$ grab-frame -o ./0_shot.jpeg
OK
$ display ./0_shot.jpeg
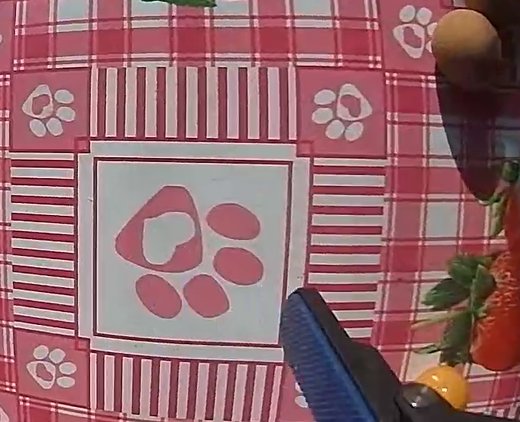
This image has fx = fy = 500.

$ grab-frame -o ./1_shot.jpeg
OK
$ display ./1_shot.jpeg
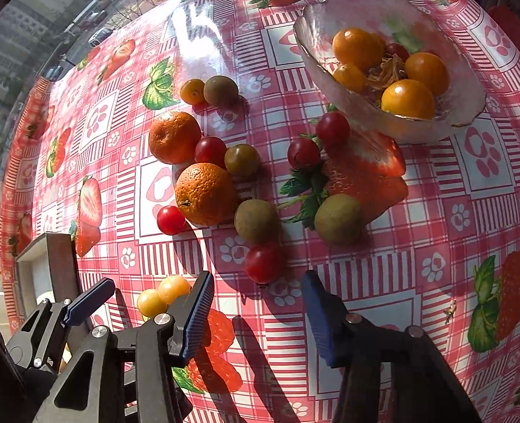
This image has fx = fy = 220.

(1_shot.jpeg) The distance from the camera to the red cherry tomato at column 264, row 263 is 11 cm.
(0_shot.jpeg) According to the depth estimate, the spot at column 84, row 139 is 16 cm from the camera.
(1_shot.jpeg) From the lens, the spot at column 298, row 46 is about 10 cm away.
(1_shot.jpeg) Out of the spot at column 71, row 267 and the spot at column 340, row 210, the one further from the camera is the spot at column 71, row 267.
